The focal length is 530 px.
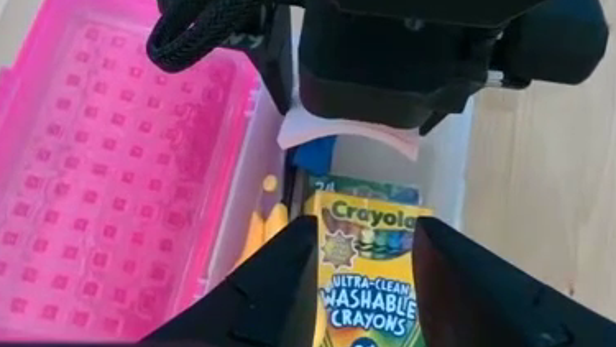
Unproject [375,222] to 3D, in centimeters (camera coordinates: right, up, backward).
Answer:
(3.8, -2.7, -30.0)

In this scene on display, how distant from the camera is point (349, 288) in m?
0.29

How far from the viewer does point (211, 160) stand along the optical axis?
0.34m

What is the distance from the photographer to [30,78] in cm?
31.4

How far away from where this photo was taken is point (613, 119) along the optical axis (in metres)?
0.36

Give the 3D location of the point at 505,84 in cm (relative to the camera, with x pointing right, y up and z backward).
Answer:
(8.6, 3.9, -22.8)

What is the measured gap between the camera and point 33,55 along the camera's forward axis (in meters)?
0.31

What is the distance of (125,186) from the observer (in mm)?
326

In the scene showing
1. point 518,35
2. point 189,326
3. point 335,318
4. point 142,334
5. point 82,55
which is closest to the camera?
point 189,326

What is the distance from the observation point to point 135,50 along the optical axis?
350 mm

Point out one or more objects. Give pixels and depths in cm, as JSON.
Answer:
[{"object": "crayon box", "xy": [367, 295], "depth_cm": 28.6}]

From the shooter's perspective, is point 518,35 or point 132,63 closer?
point 518,35

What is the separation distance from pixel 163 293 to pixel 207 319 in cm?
26.6

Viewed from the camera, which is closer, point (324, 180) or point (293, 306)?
point (293, 306)

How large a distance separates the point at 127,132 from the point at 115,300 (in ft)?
0.33

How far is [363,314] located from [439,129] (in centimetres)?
13.9

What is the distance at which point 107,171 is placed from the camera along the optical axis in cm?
32.6

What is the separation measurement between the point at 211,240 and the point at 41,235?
0.10 m
